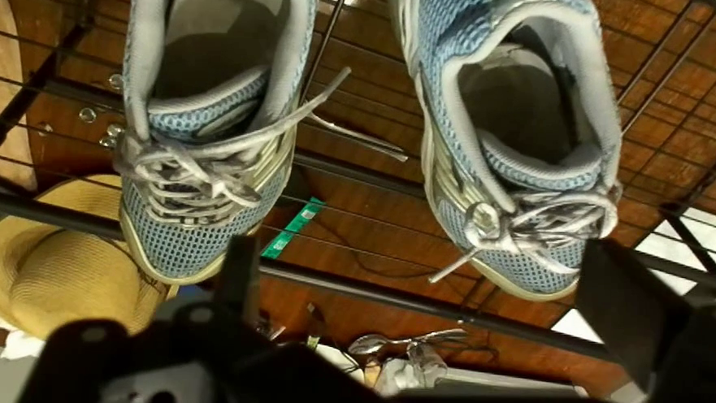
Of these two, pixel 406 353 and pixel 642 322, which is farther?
pixel 406 353

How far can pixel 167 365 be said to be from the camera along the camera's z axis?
0.11 m

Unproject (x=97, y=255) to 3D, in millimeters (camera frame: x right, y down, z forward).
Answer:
(-344, 72, 760)

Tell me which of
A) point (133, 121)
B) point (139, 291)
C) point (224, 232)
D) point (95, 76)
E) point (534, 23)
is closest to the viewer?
point (133, 121)

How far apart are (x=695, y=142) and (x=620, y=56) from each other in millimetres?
180

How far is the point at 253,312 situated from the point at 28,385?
57 millimetres

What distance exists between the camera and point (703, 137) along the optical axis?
31.30 inches

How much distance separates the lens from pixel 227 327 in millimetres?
110

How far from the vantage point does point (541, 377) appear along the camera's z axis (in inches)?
43.59

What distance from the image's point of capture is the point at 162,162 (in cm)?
25.3

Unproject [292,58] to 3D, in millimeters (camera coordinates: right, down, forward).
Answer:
(-29, -63, 260)

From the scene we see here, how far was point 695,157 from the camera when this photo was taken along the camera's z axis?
81.5 cm

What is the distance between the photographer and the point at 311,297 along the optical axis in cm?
91.9

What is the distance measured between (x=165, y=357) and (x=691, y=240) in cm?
88.7

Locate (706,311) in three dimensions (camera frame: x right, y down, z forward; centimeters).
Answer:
(6.8, 2.2, 12.5)

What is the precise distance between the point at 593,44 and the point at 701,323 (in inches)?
7.20

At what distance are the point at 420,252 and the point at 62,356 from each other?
2.659 feet

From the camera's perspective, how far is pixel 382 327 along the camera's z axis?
980 millimetres

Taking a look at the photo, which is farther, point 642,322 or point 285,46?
point 285,46

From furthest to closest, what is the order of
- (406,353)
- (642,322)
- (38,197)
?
(406,353)
(38,197)
(642,322)

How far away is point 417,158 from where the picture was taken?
773 mm

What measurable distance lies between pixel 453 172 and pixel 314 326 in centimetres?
70.8

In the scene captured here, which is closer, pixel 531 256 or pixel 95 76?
pixel 531 256
